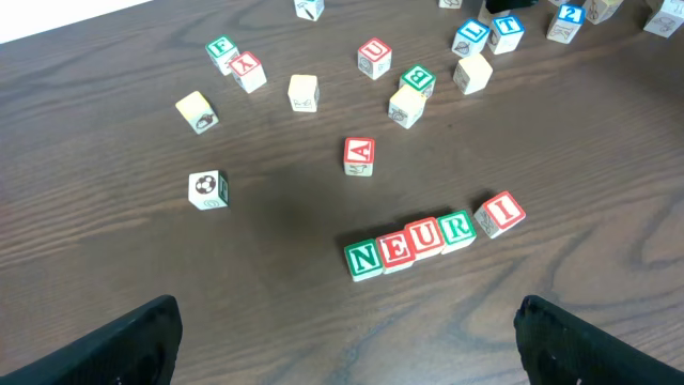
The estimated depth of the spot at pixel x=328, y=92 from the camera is 42.6 cm.
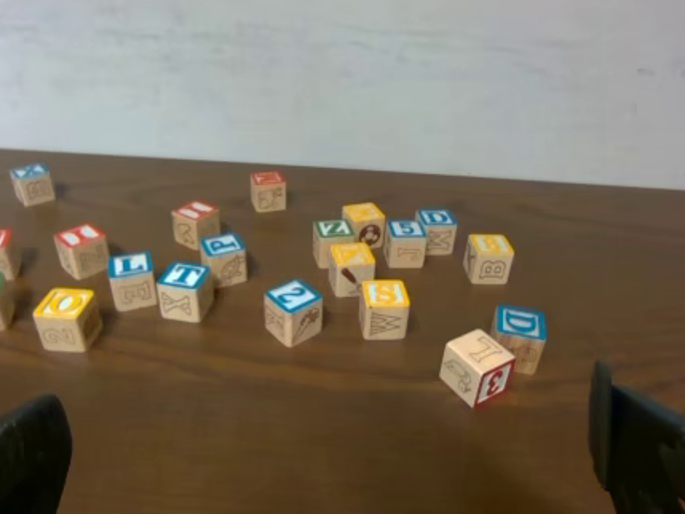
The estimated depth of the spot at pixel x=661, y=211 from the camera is 56.0 cm.
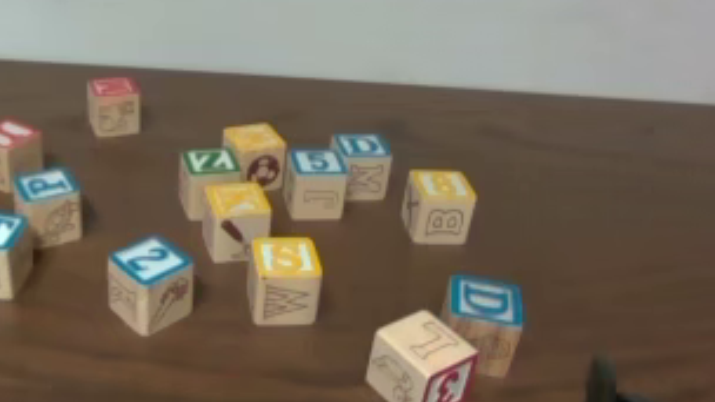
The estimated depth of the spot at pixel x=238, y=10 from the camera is 58.4 cm.
